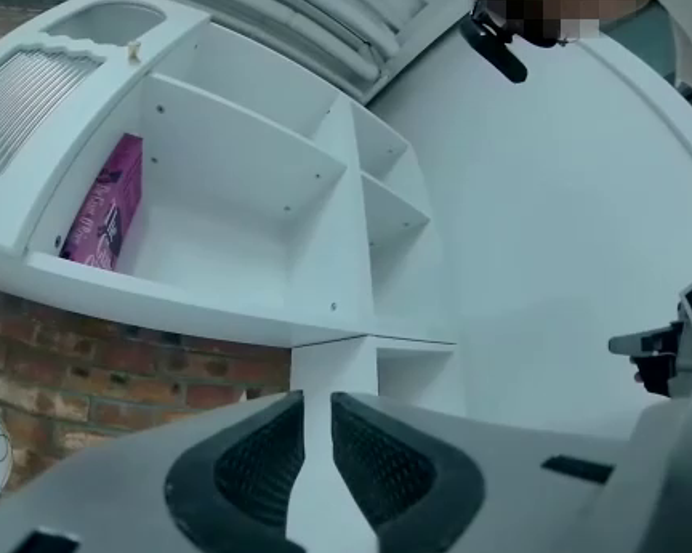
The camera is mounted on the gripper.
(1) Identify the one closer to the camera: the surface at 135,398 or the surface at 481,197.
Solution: The surface at 135,398
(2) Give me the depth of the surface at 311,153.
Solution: 42.6 centimetres
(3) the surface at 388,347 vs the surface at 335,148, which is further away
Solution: The surface at 335,148
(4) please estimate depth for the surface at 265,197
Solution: 52.7 centimetres
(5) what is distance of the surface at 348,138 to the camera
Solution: 51.4 centimetres
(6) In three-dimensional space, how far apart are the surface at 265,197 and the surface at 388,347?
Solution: 41.9 centimetres
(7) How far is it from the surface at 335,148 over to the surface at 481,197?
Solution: 53.1 centimetres
